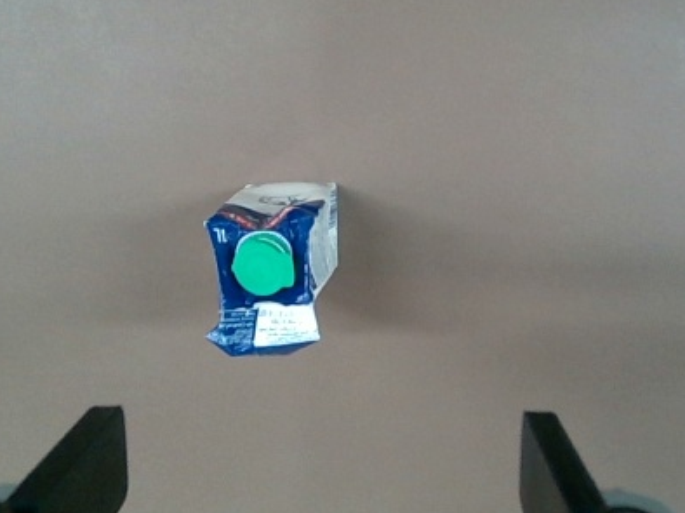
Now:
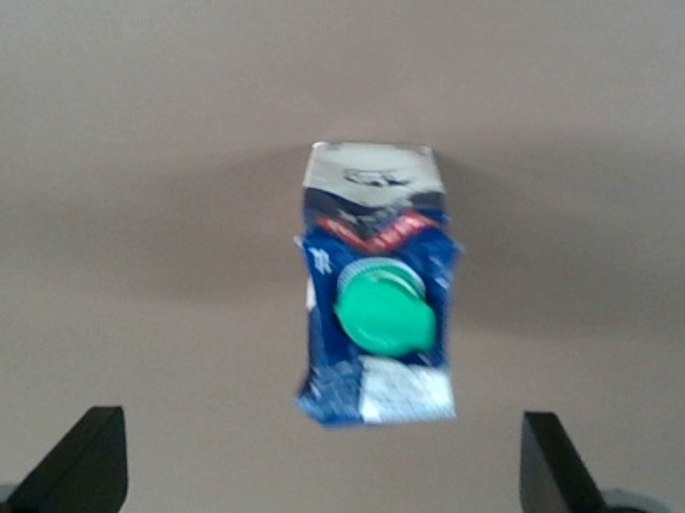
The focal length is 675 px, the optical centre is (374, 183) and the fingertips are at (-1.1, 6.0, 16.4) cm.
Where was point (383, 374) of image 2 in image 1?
[269, 313]
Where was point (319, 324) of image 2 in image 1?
[221, 280]
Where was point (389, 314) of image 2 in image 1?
[266, 266]
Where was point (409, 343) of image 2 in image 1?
[281, 285]
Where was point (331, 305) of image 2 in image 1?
[229, 265]
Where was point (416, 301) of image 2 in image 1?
[283, 255]
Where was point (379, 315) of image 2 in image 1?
[260, 267]
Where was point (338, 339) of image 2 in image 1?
[236, 291]
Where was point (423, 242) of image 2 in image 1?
[293, 219]
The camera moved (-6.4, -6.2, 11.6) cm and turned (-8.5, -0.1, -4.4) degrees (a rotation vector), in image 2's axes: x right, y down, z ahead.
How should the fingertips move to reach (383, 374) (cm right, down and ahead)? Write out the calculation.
In image 1: (269, 313)
Lens distortion: small
With the camera's turn undone = (269, 313) rotated by (8.5, 0.1, 4.4) degrees = (266, 203)
Parallax in y = 203 - 374 = -171 px
Pixels from centre = 203 - 183 = 20 px
Depth = (focal length * move down - pixels from centre * move ahead) / parallax = (675 * (-6.2) - 20 * 11.6) / (-171) = (-4185 - 232) / (-171) = -4417 / (-171) = 25.8 cm
Right of the camera = (x - centre x) * depth / focal length = (383 - 374) * 25.8 / 675 = 0.3 cm
Down from the camera = (y - centre y) * depth / focal length = (374 - 183) * 25.8 / 675 = 7.3 cm
Offset = (right, down, depth) - fingertips = (0.3, 7.3, 25.8) - (-1.1, 6.0, 16.4) = (1.4, 1.3, 9.4) cm
Is that point where the fingertips would close? no
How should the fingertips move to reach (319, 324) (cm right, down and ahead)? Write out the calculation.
In image 1: (221, 280)
Lens distortion: small
With the camera's turn undone = (221, 280) rotated by (8.5, 0.1, 4.4) degrees = (220, 167)
Parallax in y = 167 - 324 = -157 px
Pixels from centre = 167 - 183 = -16 px
Depth = (focal length * move down - pixels from centre * move ahead) / parallax = (675 * (-6.2) - (-16) * 11.6) / (-157) = (-4185 - (-185.6)) / (-157) = -3999.4 / (-157) = 25.5 cm
Right of the camera = (x - centre x) * depth / focal length = (319 - 374) * 25.5 / 675 = -2.1 cm
Down from the camera = (y - centre y) * depth / focal length = (324 - 183) * 25.5 / 675 = 5.3 cm
Offset = (right, down, depth) - fingertips = (-2.1, 5.3, 25.5) - (-1.1, 6.0, 16.4) = (-1.0, -0.7, 9.1) cm
Is that point where the fingertips would close? no
